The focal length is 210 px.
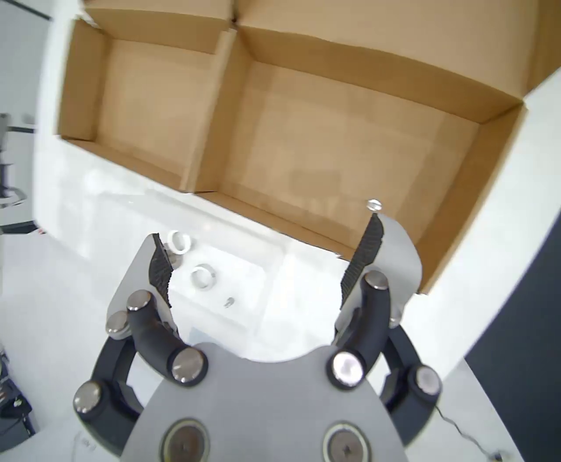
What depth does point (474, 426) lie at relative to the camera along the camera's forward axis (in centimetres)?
96.3

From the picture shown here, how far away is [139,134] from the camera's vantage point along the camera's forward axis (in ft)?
1.262

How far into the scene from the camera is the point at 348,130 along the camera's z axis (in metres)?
0.278

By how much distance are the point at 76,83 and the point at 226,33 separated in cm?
32.5

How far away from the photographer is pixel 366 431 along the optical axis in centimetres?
4.5

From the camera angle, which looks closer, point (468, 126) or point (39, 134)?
point (468, 126)

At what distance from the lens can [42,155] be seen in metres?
0.498

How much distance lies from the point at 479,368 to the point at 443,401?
494mm

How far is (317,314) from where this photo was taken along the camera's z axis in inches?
13.53

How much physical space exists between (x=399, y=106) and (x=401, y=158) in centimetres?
6.5

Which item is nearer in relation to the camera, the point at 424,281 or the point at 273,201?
the point at 424,281

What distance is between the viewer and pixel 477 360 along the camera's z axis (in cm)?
72.8

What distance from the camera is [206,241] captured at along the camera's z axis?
0.388 metres

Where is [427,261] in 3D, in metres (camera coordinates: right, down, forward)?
(0.185, 0.043, 0.234)

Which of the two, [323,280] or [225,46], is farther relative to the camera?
[323,280]

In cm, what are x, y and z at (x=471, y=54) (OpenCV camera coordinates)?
(19.7, -16.4, 17.6)

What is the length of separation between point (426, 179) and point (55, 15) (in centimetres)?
82.5

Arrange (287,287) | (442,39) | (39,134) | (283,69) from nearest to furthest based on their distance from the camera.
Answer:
(442,39)
(283,69)
(287,287)
(39,134)

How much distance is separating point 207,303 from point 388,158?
39.5cm

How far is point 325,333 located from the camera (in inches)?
13.59

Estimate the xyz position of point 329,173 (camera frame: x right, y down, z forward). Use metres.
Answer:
(0.085, -0.071, 0.295)

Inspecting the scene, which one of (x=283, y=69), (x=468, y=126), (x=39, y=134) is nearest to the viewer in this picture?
(x=468, y=126)

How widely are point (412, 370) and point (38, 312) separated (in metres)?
3.196
